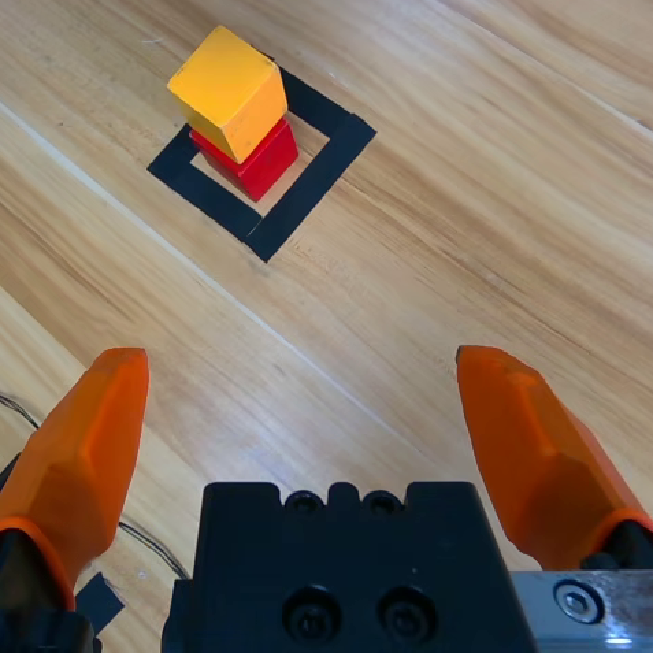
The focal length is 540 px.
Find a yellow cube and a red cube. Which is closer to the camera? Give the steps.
Yellow cube: at (229, 88), depth: about 25.0 cm
Red cube: at (256, 174), depth: about 30.1 cm
Depths: 25.0 < 30.1
Answer: yellow cube
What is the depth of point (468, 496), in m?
0.080
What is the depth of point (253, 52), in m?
0.250
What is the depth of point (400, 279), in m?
0.304
